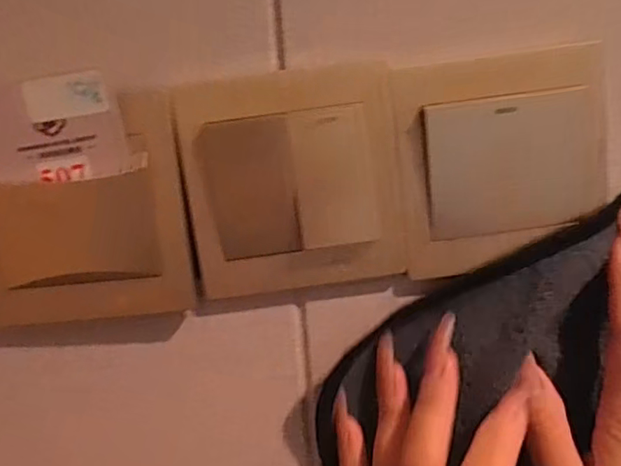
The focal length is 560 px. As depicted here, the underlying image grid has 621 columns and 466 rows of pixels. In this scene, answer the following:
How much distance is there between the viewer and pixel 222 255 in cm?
23.0

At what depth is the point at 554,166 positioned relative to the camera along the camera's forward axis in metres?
0.23

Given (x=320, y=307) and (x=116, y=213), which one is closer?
(x=116, y=213)

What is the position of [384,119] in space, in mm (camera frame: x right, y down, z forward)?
(29, -45, 223)

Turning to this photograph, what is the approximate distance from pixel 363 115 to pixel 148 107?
0.08m

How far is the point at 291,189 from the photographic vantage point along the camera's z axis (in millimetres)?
223

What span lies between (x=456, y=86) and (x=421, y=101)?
0.01 meters

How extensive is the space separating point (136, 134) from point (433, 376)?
151 mm

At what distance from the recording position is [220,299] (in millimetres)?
235

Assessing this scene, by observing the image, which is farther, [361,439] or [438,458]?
[361,439]

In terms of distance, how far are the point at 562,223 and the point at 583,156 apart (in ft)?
0.09

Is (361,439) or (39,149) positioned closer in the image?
(39,149)

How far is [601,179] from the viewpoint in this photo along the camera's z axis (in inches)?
9.18

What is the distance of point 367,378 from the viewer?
0.25 meters

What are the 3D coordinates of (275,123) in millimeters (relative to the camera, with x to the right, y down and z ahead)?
(-14, -43, 219)

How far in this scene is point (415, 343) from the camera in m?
0.24

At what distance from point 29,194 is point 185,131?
2.56 inches

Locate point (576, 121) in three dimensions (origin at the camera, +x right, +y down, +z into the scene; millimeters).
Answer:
(107, -45, 227)

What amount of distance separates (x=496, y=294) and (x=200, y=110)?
5.64 inches

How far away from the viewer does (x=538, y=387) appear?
0.24m

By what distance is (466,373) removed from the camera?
0.24 metres
